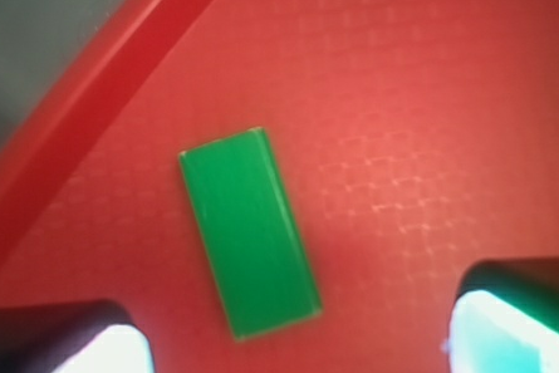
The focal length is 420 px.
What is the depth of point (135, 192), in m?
0.140
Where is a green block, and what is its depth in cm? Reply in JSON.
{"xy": [250, 234], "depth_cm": 13.0}
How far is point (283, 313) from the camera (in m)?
0.127
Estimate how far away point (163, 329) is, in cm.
13.7
